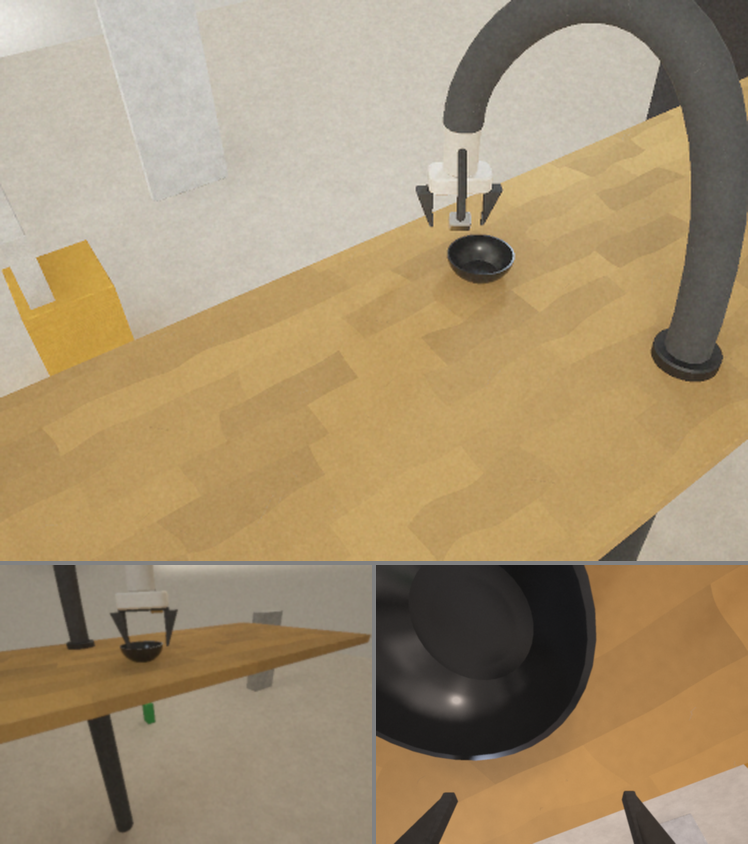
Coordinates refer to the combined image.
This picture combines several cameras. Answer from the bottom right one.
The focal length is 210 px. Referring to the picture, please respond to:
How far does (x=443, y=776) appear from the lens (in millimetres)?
163

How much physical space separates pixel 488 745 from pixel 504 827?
0.142 m

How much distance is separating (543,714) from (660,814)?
2.160 metres

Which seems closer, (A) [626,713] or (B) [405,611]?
(B) [405,611]

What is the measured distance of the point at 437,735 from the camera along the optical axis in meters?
0.102

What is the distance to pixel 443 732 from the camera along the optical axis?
0.342 ft

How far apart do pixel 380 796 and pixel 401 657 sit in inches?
5.59

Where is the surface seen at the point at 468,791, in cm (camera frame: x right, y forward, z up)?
(-7.6, 17.3, -7.1)

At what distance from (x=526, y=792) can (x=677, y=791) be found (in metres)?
1.871

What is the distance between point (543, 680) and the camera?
0.346ft

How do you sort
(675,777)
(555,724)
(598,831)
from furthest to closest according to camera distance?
(598,831), (675,777), (555,724)

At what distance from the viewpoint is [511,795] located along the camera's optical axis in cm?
17.6

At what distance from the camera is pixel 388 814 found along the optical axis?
0.613 ft

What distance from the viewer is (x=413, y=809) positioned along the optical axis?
184 millimetres

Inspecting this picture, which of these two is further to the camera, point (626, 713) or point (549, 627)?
point (626, 713)

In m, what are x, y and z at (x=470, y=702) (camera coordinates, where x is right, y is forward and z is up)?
(-0.049, 0.114, 0.001)

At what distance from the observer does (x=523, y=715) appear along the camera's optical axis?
4.22 inches
